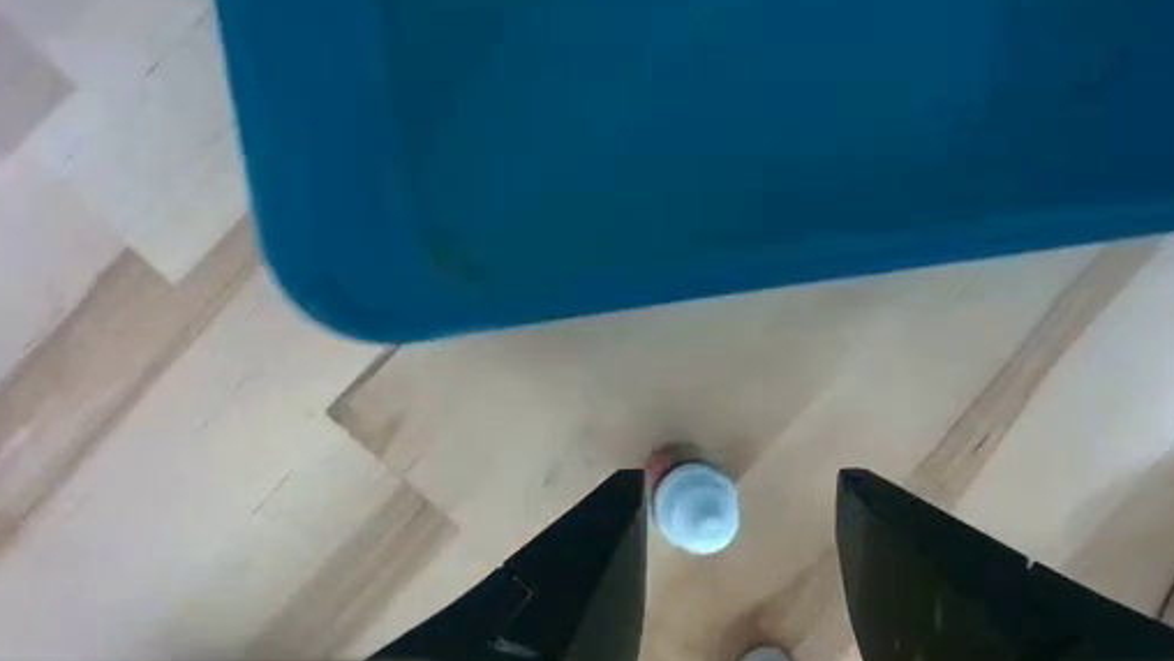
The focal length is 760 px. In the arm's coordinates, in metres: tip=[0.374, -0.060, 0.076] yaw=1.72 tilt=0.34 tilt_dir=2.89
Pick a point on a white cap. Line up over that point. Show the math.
White cap: pixel (696, 500)
Going straight down, the gripper lands at: (699, 459)
Gap right in the picture ≈ -0.002 m
Gap up in the picture ≈ -0.007 m
Picture right, in the arm's axes = (cos(yaw), sin(yaw)) = (cos(1.72), sin(1.72)) = (-0.149, 0.989)
Picture up, in the arm's axes = (-sin(yaw), cos(yaw)) = (-0.989, -0.149)
Move = gap right × picture right + gap up × picture up = -0.002 × (-0.149, 0.989) + (-0.007) × (-0.989, -0.149) = (0.007, -0.001) m
Target = tip + move = (0.374, -0.060) + (0.007, -0.001) = (0.381, -0.061) m
Length of the move = √(0.007² + (-0.001)²) = 0.007 m
Lined up before moving (within 0.02 m)? 0.007 < 0.02, so yes
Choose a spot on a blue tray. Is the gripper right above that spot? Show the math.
Blue tray: pixel (553, 142)
Going straight down, the gripper lands at: (699, 459)
Gap right in the picture ≈ -0.032 m
Gap up in the picture ≈ 0.074 m
Picture right, in the arm's axes = (cos(yaw), sin(yaw)) = (cos(1.72), sin(1.72)) = (-0.149, 0.989)
Picture up, in the arm's axes = (-sin(yaw), cos(yaw)) = (-0.989, -0.149)
Move = gap right × picture right + gap up × picture up = -0.032 × (-0.149, 0.989) + 0.074 × (-0.989, -0.149) = (-0.068, -0.043) m
Target = tip + move = (0.374, -0.060) + (-0.068, -0.043) = (0.306, -0.103) m
Length of the move = √((-0.068)² + (-0.043)²) = 0.080 m
Lined up (within 0.02 m)? 0.080 ≥ 0.02, so no
